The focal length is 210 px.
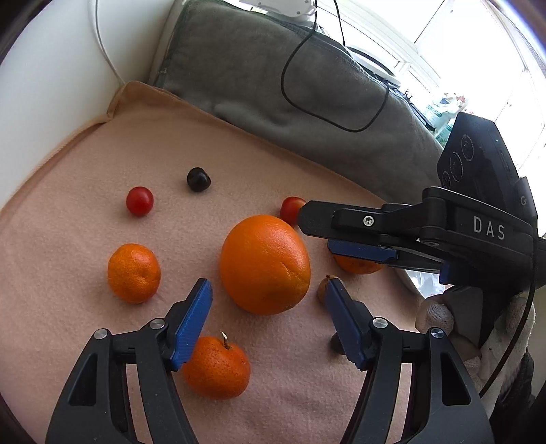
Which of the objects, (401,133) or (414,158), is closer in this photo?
(401,133)

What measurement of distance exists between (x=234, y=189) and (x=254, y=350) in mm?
164

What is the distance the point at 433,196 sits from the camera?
58 mm

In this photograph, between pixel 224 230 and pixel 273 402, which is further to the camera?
pixel 224 230

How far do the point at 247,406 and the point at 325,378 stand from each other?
0.069m

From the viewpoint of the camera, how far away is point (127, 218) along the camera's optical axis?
0.147 m

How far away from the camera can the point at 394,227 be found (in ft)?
0.265

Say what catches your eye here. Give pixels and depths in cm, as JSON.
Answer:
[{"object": "large orange", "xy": [264, 265], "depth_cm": 11.8}]

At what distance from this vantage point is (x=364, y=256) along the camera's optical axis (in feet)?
0.527

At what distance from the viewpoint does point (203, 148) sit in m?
0.247

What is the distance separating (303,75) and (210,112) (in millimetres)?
152

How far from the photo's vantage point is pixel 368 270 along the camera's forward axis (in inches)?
8.13

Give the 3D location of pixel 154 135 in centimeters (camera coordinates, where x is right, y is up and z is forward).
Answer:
(-14.6, 11.7, 22.1)

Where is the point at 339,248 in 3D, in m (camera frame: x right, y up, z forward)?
(0.060, -0.019, 0.172)

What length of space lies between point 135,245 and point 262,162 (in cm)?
21.5

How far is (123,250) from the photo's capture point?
0.103 meters

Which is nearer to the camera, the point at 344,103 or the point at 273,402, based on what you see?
the point at 273,402

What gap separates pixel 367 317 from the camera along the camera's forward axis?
7.6 centimetres
